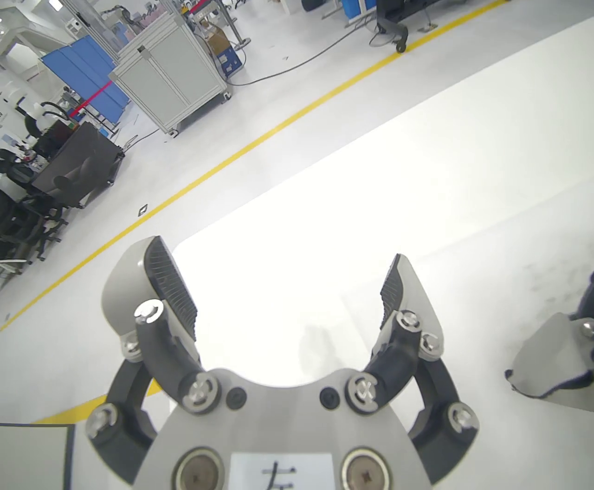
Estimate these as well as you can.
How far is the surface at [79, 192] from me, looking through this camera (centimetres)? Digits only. 277.9
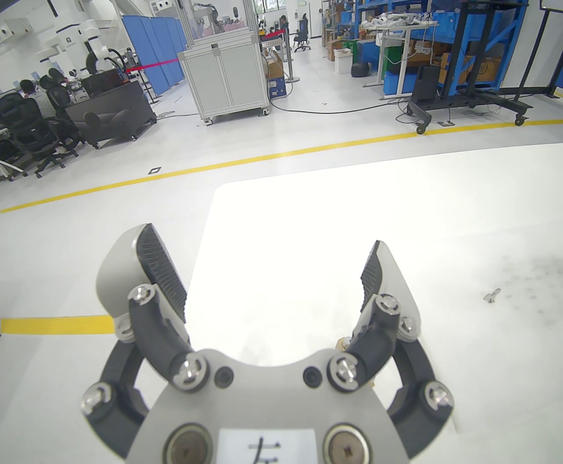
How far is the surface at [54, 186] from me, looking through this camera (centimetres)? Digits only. 241.1
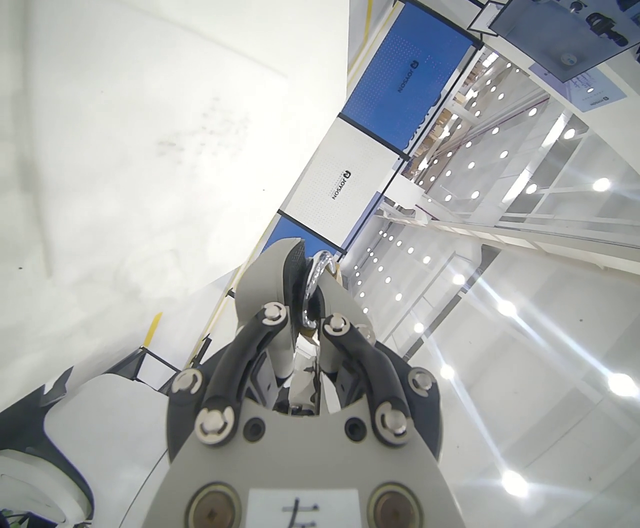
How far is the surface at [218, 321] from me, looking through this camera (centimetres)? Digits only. 432.7
